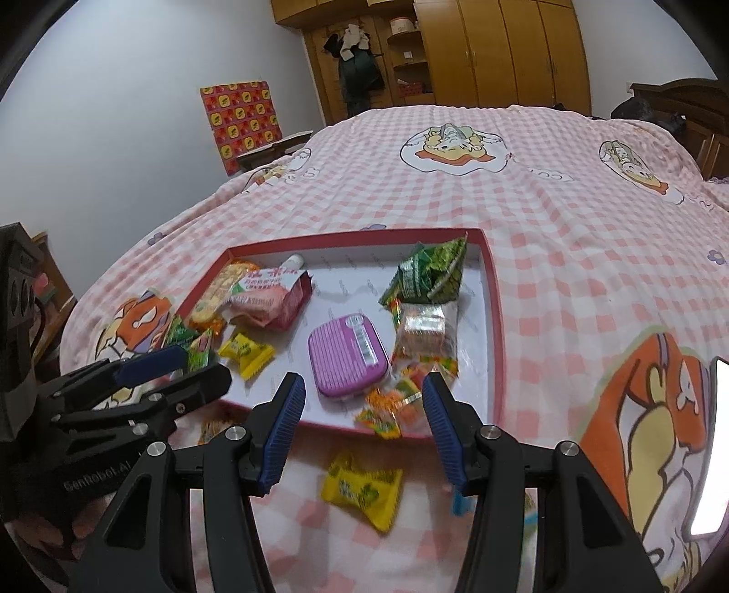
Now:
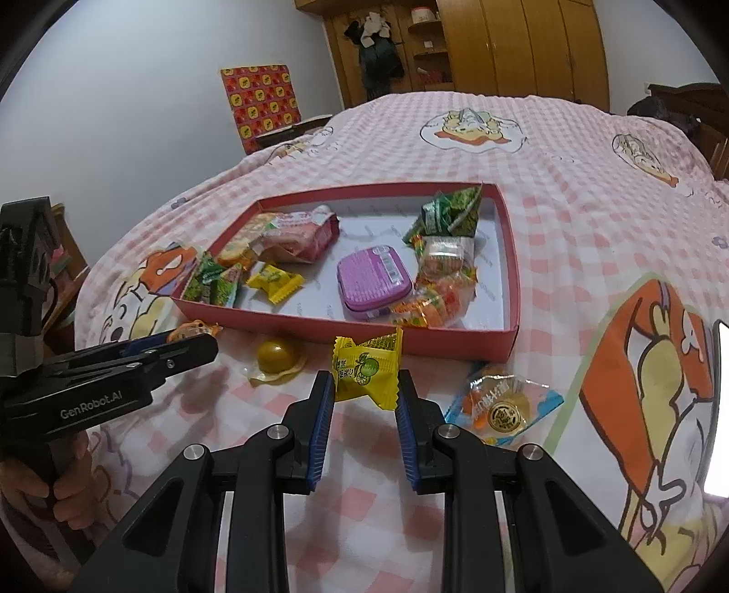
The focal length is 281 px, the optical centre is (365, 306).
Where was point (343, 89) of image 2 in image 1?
[324, 103]
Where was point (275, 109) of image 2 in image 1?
[255, 127]
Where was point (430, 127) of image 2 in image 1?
[411, 146]
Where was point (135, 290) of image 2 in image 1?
[113, 344]
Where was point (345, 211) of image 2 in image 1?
[319, 261]
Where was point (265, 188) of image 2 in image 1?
[240, 224]
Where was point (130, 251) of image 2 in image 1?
[107, 294]
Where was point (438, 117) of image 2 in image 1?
[419, 135]
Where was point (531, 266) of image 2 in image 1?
[520, 327]
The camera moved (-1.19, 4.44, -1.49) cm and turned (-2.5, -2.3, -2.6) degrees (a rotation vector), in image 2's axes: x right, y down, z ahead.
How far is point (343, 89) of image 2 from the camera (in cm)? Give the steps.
Match in image 1: (324, 103)
Lens distortion: too large to triangulate
Depth ≈ 278.2 cm
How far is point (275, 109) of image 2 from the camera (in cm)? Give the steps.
Match in image 1: (255, 127)
Lens distortion: too large to triangulate
Depth ≈ 197.0 cm
